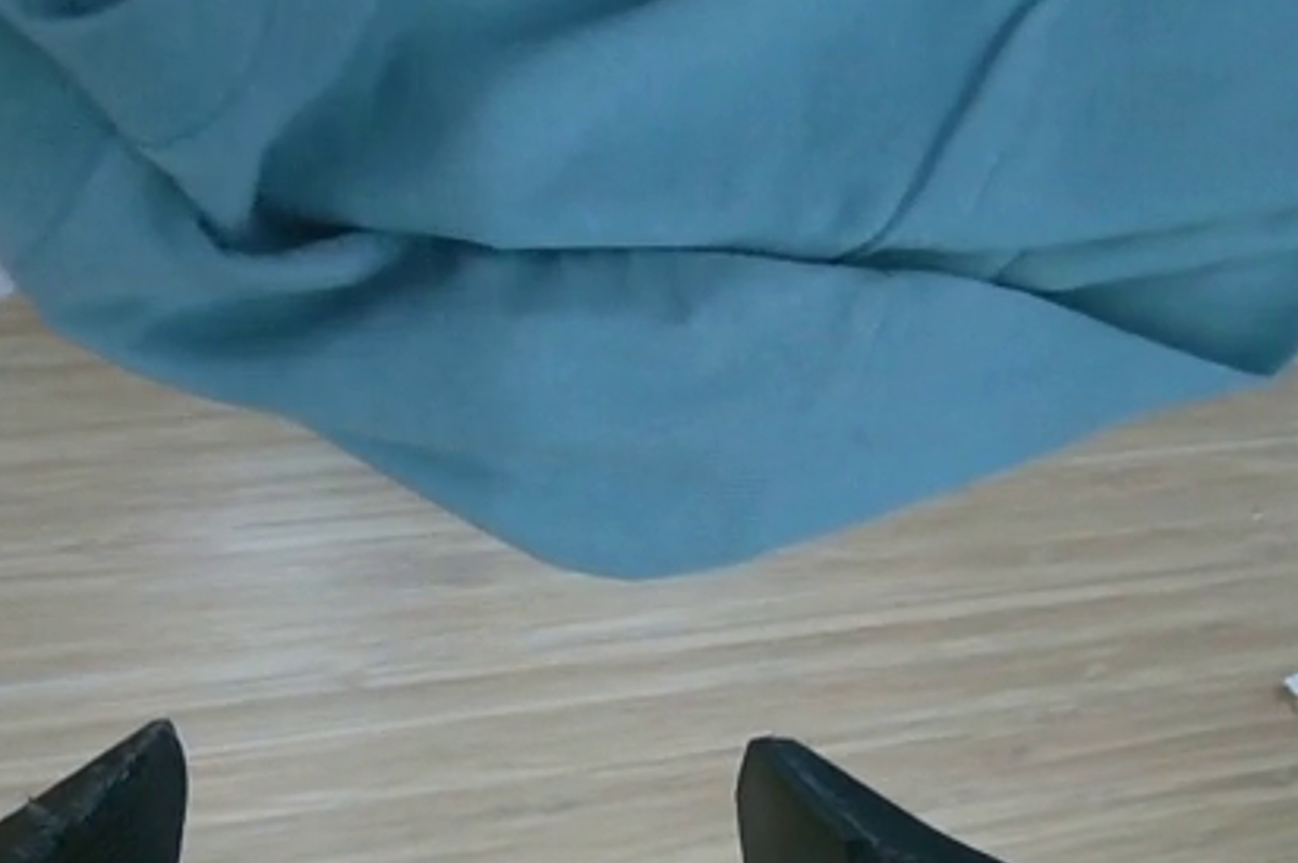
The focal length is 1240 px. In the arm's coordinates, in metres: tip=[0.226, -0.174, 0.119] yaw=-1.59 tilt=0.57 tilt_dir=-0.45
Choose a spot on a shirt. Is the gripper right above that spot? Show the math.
Shirt: pixel (685, 228)
Where the gripper would land: (331, 512)
Offset right in the picture ~ 0.059 m
Offset up in the picture ~ 0.056 m
Picture right, in the arm's axes = (cos(yaw), sin(yaw)) = (cos(-1.59), sin(-1.59)) = (-0.019, -1.000)
Picture up, in the arm's axes = (-sin(yaw), cos(yaw)) = (1.000, -0.019)
Move = offset right * picture right + offset up * picture up = 0.059 * (-0.019, -1.000) + 0.056 * (1.000, -0.019) = (0.055, -0.060) m
Target = tip + move = (0.226, -0.174) + (0.055, -0.060) = (0.281, -0.234) m
Length of the move = sqrt(0.055**2 + (-0.060)**2) = 0.081 m
Lined up (within 0.02 m)? 0.081 >= 0.02, so no
